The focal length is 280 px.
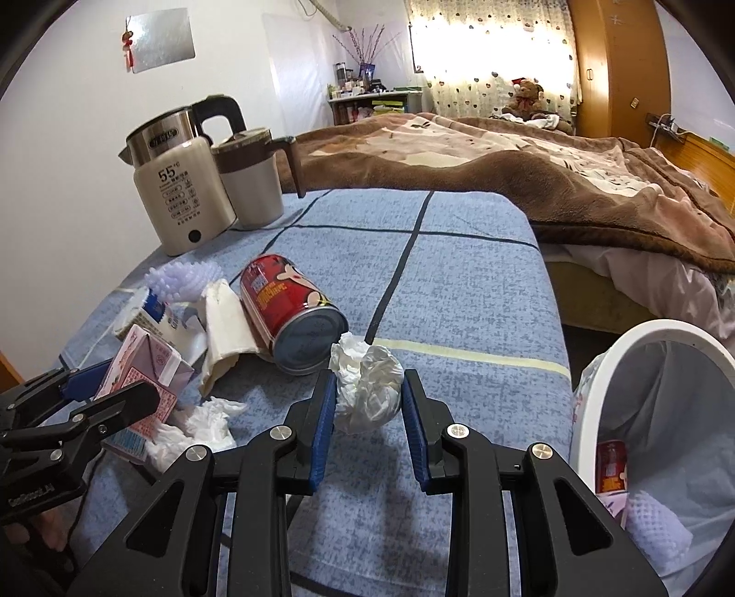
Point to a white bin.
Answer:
[662,340]

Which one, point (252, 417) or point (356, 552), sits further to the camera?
point (252, 417)

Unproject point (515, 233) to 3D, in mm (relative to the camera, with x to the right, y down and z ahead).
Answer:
(164, -82, 272)

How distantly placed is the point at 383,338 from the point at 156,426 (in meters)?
0.152

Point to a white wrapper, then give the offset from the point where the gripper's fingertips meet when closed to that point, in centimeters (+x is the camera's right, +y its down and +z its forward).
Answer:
[225, 321], offset (-9.6, -2.8, 4.6)

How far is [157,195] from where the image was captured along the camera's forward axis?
29.7 cm

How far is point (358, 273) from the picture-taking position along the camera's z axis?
0.249 metres

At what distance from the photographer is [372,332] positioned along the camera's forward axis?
0.641 ft

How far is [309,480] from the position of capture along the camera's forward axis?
63mm

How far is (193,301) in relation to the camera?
0.187 meters

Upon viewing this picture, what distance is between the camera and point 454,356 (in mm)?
171

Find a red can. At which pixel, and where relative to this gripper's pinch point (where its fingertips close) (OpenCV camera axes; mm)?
(289, 312), offset (-43, -34, 23)

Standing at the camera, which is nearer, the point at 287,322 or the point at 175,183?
the point at 287,322

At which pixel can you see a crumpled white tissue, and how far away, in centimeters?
(364, 388), 11.2 centimeters

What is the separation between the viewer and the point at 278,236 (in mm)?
325

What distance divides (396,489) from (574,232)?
0.496 m

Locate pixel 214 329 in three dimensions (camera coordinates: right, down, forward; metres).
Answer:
(-0.099, 0.013, 0.167)

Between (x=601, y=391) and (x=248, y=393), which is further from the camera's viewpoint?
(x=248, y=393)

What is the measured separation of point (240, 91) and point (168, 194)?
1499mm

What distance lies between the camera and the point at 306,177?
0.575 metres

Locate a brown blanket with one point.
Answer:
(505, 160)

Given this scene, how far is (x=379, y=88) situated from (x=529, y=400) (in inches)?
105.86
